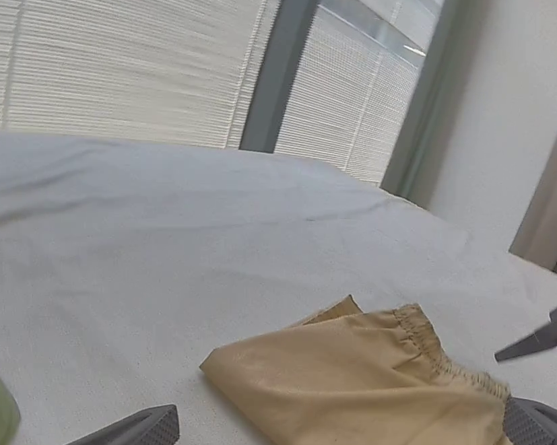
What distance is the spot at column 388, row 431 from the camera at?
241 millimeters.

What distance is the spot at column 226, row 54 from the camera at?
1373 millimeters.

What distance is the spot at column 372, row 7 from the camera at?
1613 millimeters.

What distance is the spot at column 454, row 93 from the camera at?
1900 millimeters.

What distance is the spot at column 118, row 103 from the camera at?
1181 millimeters.

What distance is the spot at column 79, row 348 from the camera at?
281 millimeters.

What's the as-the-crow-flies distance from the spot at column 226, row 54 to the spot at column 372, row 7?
About 849 millimeters apart.

